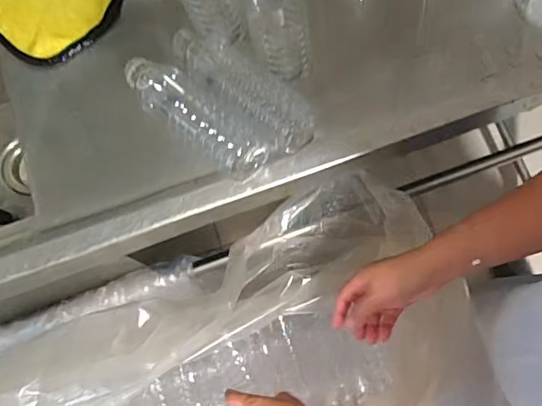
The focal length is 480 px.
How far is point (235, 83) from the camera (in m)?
0.47
